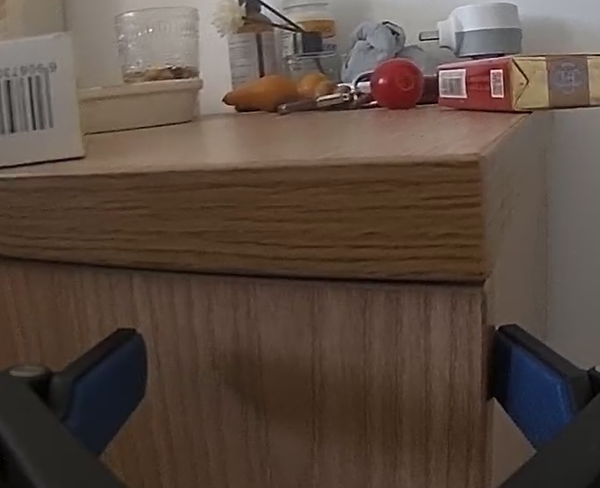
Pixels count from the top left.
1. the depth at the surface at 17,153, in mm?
About 186 millimeters from the camera.
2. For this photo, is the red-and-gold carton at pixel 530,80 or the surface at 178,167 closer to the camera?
The surface at 178,167 is closest.
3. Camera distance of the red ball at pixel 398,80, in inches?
That's 14.0 inches.
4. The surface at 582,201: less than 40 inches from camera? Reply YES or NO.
YES.
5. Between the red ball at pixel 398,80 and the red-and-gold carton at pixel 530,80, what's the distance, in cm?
~12.9 centimeters
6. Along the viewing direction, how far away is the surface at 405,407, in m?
It's about 0.146 meters away.
